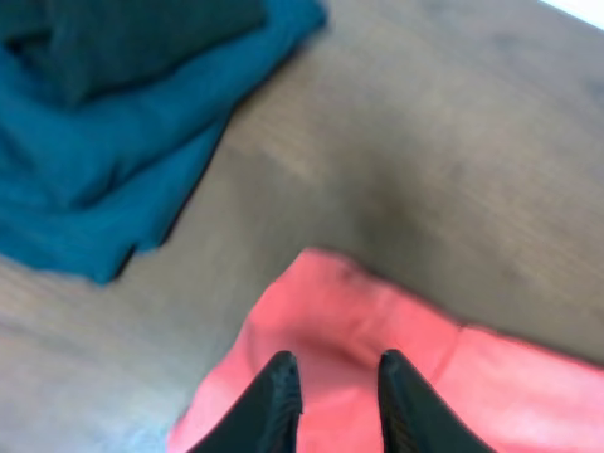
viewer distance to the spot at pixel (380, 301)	0.275 metres.
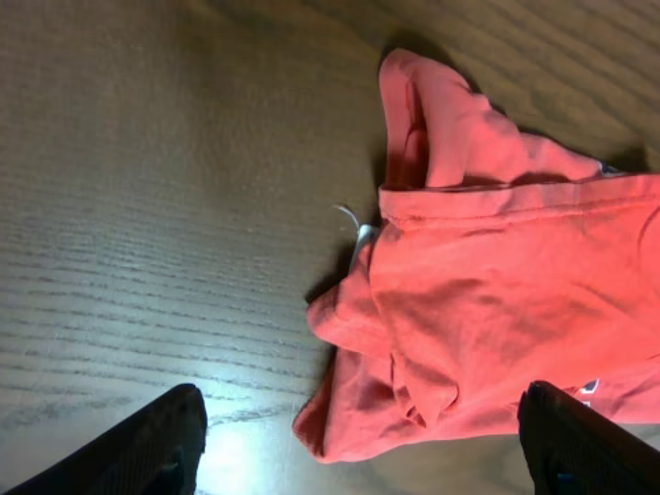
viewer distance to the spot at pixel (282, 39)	0.207 metres.
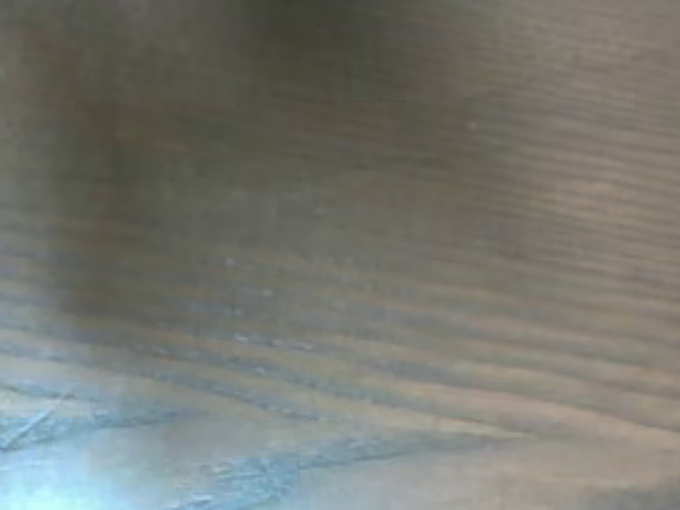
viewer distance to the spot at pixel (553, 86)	0.273 metres.
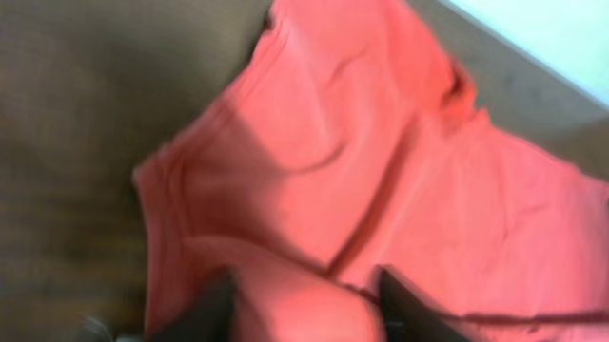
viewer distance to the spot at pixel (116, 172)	0.154 metres.
